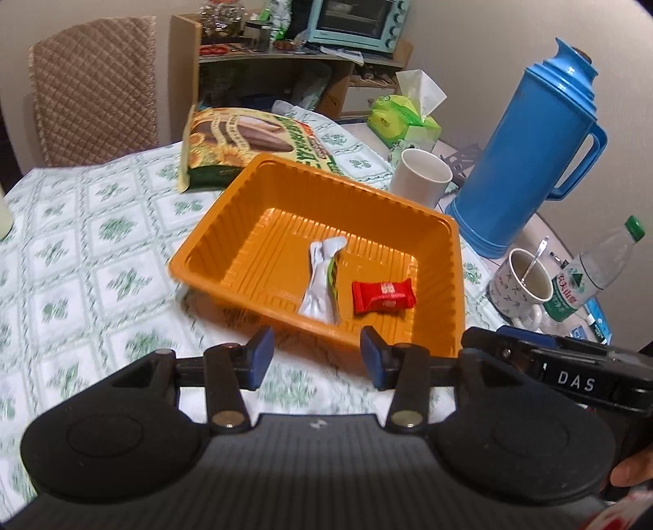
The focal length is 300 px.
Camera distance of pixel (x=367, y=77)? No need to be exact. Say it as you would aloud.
One hundred eleven centimetres

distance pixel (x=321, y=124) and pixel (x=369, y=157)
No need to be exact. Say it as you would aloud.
Fourteen centimetres

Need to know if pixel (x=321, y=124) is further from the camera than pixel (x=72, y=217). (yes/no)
Yes

